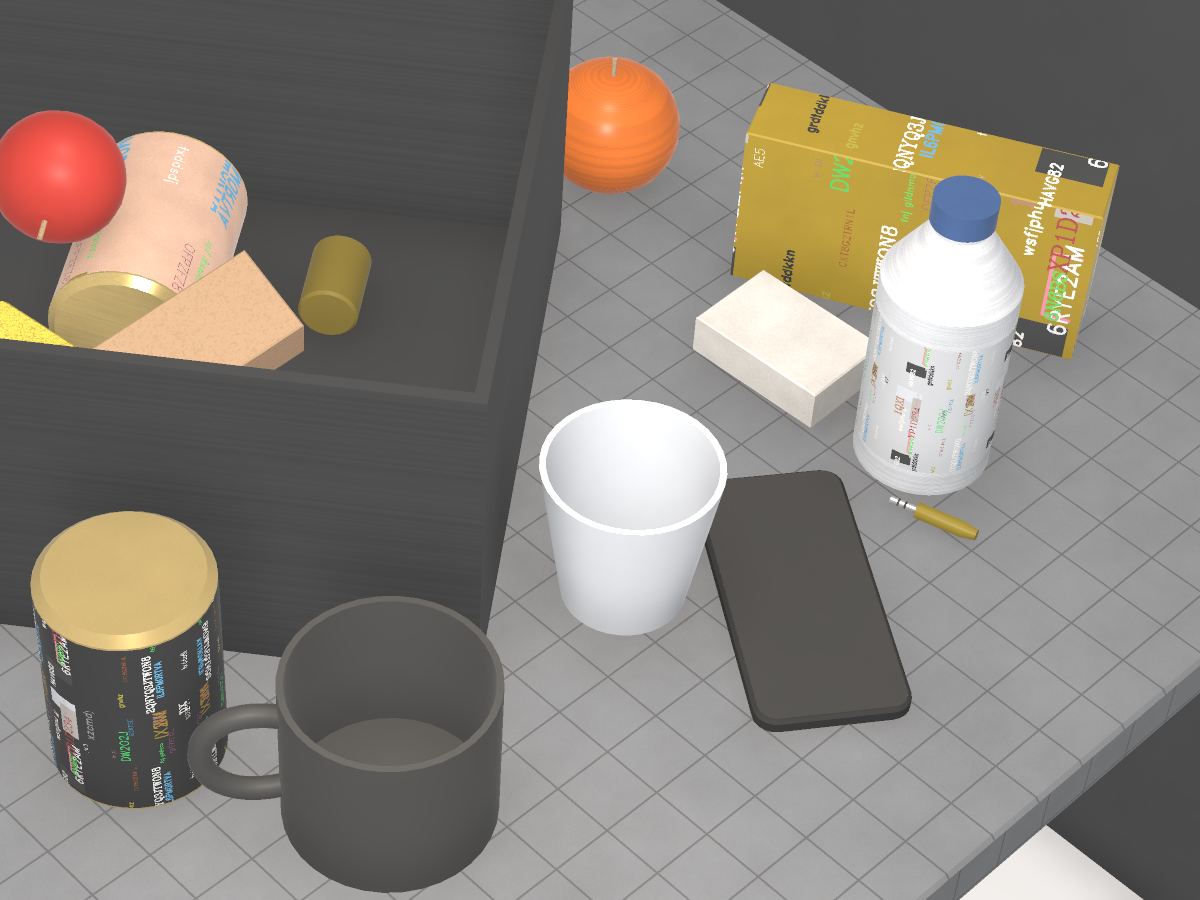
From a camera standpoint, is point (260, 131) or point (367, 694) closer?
point (367, 694)

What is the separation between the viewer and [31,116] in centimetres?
133.0

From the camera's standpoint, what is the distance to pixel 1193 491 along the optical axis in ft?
4.51

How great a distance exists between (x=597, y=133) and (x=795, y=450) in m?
0.20

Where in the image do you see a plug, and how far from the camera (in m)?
(938, 519), 1.345 m

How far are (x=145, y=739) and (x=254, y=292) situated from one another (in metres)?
0.23

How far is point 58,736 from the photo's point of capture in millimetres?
1197

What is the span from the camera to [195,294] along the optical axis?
1.31 m

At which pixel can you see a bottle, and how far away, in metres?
(939, 345), 1.297 metres

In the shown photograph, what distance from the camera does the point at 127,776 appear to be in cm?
119.4

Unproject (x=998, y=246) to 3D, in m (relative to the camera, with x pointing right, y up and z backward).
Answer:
(0.176, 0.090, -1.291)

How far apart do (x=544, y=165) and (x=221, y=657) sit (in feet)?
0.91

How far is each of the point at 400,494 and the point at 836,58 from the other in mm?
749

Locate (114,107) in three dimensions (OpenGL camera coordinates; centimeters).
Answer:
(-24.1, 17.0, -144.9)

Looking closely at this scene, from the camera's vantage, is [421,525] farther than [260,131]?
No

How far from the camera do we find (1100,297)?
4.815 ft

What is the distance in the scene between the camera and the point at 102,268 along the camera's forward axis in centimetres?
133.3

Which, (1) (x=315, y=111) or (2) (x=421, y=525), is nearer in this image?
(2) (x=421, y=525)

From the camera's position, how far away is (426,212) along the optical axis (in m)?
1.48
